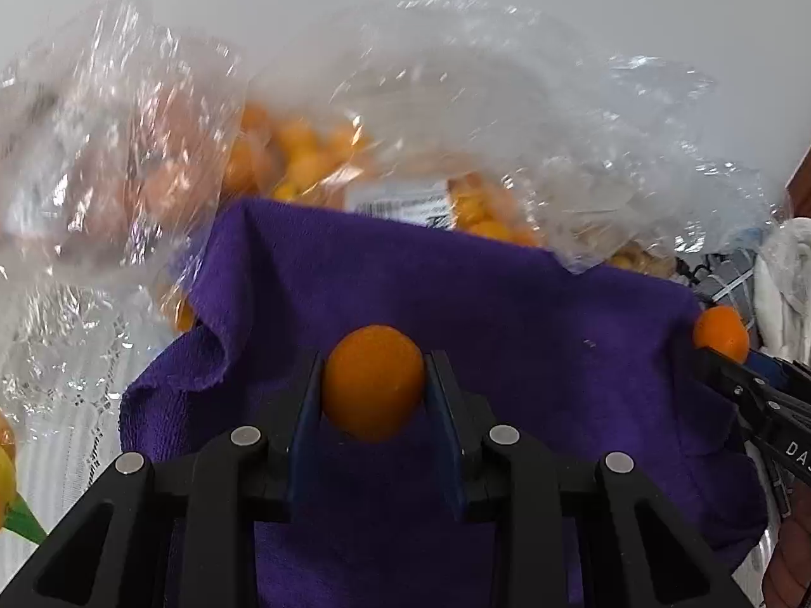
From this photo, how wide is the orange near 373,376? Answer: around 0.029 m
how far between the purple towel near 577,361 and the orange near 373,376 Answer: around 0.157 m
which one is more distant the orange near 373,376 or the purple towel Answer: the purple towel
